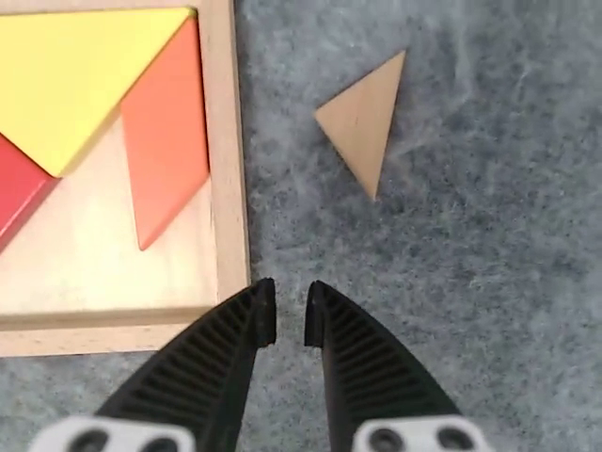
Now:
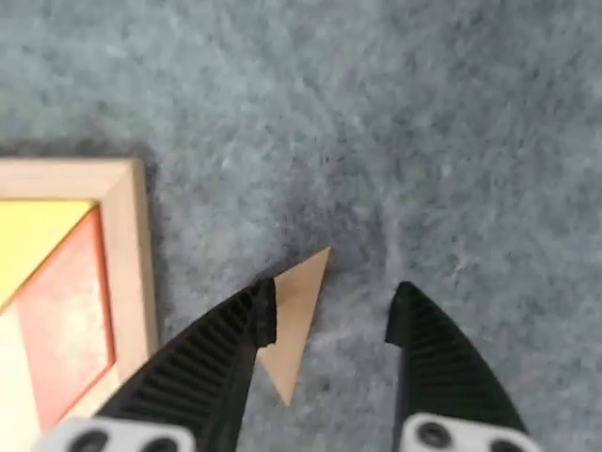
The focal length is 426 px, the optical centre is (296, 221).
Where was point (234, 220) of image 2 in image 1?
[313, 38]
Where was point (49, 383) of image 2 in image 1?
[148, 201]
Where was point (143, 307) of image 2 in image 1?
[235, 116]
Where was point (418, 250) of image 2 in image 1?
[484, 60]
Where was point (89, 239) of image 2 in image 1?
[187, 51]
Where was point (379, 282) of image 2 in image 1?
[450, 91]
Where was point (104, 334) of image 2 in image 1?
[199, 148]
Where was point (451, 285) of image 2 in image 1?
[516, 94]
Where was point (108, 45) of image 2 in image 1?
out of view
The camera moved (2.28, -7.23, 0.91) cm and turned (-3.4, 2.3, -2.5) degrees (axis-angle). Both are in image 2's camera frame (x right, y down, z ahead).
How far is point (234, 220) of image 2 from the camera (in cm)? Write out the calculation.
In image 1: (313, 38)
Lens distortion: small
Corrected for the turn = (313, 38) rotated by (3.4, -2.3, 2.5) degrees = (305, 8)
Shift in y = 8 - 220 = -212 px
Pixels from centre = 8 - 221 = -213 px
Depth = (focal length · move down - pixels from centre · move ahead) / shift = (426 · (-7.23) - (-213) · 0.91) / (-212) = (-3079.98 - (-193.83)) / (-212) = -2886.15 / (-212) = 13.6 cm
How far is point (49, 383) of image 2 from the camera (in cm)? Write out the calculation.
In image 1: (148, 201)
Lens distortion: small
Corrected for the turn = (148, 201) rotated by (3.4, -2.3, 2.5) degrees = (129, 168)
Shift in y = 168 - 383 = -215 px
Pixels from centre = 168 - 221 = -53 px
Depth = (focal length · move down - pixels from centre · move ahead) / shift = (426 · (-7.23) - (-53) · 0.91) / (-215) = (-3079.98 - (-48.23)) / (-215) = -3031.75 / (-215) = 14.1 cm
